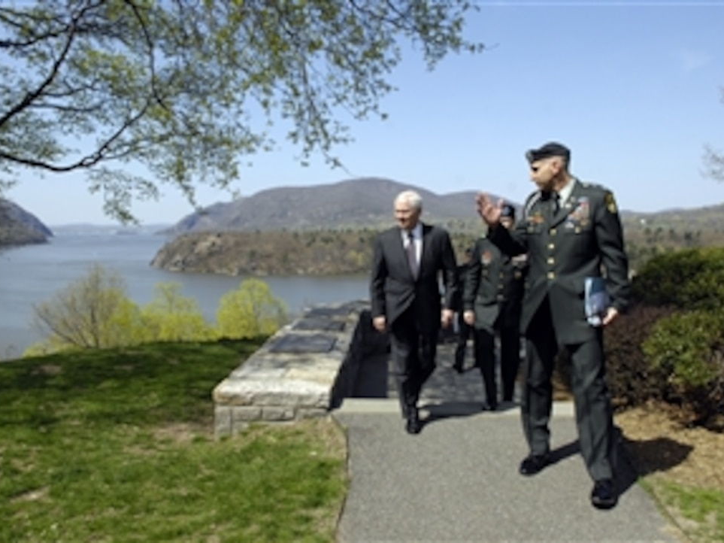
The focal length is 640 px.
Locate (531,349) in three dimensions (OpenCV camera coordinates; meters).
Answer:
(1.14, 0.53, 4.40)

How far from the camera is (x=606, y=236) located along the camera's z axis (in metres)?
3.92

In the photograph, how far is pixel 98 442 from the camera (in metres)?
5.75

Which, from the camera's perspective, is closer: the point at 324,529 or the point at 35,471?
the point at 324,529

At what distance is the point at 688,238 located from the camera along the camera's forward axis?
7904cm

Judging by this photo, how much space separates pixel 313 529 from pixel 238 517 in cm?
49

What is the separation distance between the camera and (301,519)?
3.90 m

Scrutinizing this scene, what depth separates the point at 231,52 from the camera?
9.92m

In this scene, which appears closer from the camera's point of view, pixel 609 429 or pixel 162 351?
pixel 609 429

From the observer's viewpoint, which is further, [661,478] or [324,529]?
[661,478]

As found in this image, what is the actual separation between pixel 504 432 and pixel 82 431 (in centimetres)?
393

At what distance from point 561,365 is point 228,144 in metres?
7.53

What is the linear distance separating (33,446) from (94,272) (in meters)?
36.8

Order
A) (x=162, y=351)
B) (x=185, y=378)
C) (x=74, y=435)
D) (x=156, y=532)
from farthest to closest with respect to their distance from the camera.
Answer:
(x=162, y=351), (x=185, y=378), (x=74, y=435), (x=156, y=532)

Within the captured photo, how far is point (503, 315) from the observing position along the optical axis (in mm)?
6363

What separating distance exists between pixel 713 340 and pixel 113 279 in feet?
132

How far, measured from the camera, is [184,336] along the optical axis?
40940mm

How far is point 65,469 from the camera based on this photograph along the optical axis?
16.2 ft

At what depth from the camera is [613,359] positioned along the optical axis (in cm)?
653

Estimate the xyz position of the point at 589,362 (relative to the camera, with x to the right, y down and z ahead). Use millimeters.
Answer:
(1412, 562, 4042)

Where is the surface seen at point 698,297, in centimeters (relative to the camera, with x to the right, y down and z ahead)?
(371, 29, 723)

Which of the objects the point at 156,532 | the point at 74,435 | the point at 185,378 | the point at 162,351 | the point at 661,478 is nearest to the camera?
the point at 156,532

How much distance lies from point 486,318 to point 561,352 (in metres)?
2.09
